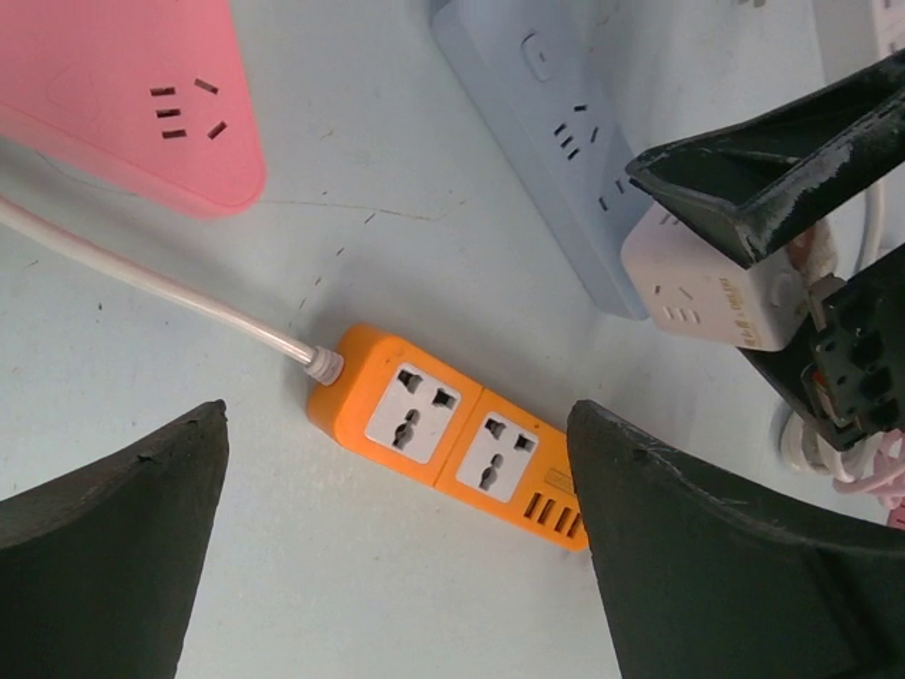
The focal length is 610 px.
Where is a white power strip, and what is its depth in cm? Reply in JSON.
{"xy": [512, 50], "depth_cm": 24.6}
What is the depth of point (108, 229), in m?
0.22
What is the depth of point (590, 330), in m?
0.33
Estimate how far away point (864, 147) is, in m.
0.16
